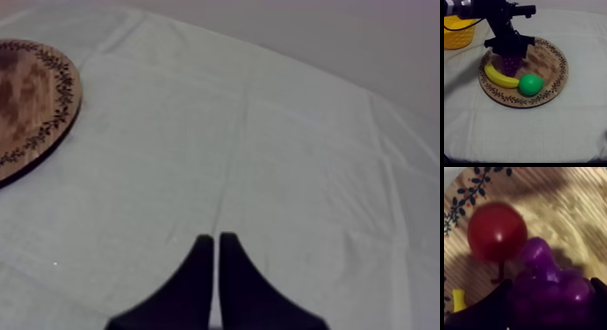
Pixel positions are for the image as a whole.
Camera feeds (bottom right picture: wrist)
- whats closer to the camera the small red fruit at pixel x=494, y=230 or the point at x=560, y=217
- The small red fruit at pixel x=494, y=230
- I'd like the distance from the camera to the point at x=451, y=185. Don't use digits.
- Fourteen centimetres
- What's the depth to the point at x=587, y=207? Don't use digits.
- Sixteen centimetres
- How far off is the point at x=451, y=240 from whoever took this picture? Don't use digits.
- Fifteen centimetres
- Need depth of the point at x=498, y=226 from the camera. Don't use digits.
- Fourteen centimetres
- How much distance separates the camera from the point at x=457, y=196? Don't use digits.
- Fourteen centimetres
- Say the depth of the point at x=501, y=265. Don't use digits.
- Sixteen centimetres
